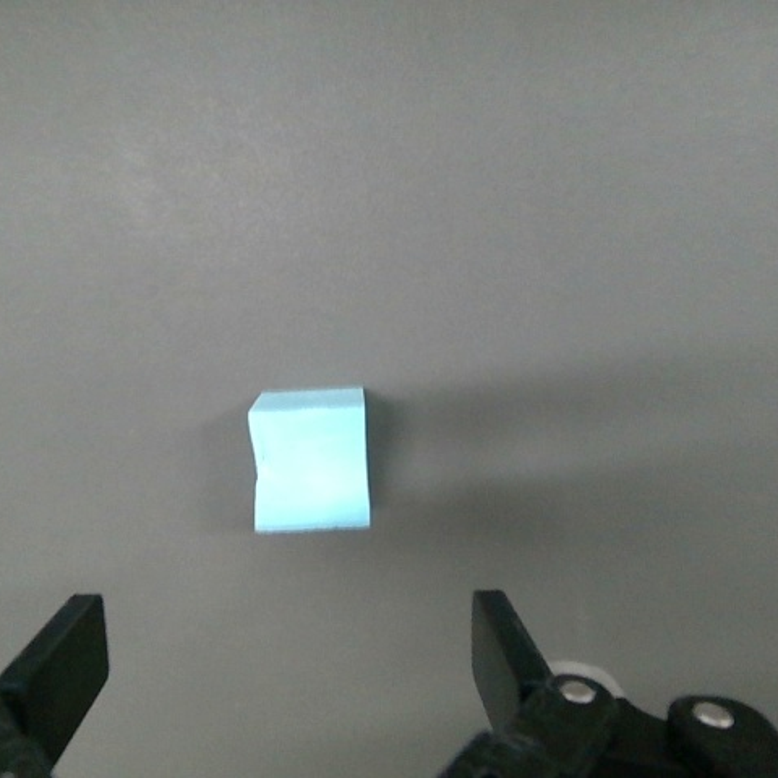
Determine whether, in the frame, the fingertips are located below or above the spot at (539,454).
Below

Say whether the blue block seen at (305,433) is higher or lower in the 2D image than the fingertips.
Higher

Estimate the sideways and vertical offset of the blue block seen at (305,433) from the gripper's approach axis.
Left 0.1 in, up 1.3 in

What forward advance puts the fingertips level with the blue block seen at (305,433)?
Approx. 5.3 in

